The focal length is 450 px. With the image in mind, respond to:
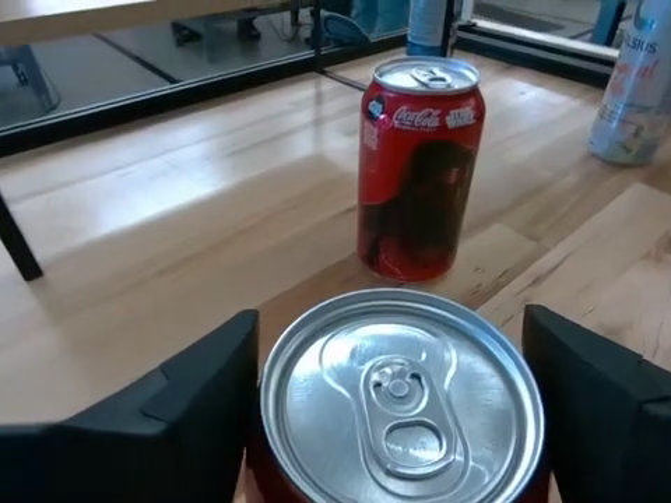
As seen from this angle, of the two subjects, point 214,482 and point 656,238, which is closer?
point 214,482

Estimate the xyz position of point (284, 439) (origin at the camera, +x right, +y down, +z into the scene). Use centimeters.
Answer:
(-0.9, 3.3, 8.0)

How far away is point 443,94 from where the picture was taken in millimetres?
214

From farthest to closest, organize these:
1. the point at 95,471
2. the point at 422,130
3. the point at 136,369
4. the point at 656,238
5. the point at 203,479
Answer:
the point at 656,238
the point at 136,369
the point at 422,130
the point at 203,479
the point at 95,471

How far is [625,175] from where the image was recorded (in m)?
0.396

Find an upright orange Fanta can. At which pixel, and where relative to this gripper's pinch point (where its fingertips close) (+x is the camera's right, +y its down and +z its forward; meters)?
(404, 405), offset (0.002, 0.009, -0.025)

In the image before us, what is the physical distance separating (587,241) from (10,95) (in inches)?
131.65

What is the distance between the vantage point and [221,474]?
0.078m

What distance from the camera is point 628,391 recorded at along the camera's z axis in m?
0.065

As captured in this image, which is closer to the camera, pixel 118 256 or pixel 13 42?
pixel 13 42

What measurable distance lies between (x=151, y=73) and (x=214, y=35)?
96.1 cm

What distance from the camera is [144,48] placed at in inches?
138.27

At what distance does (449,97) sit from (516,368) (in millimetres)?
159

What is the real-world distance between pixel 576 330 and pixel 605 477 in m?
0.028

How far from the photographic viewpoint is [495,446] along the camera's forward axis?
7.8 cm

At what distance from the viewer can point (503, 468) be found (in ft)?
0.245

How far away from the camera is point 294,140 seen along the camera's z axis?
1.470ft

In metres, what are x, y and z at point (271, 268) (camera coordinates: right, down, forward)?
(-0.042, 0.012, 0.301)
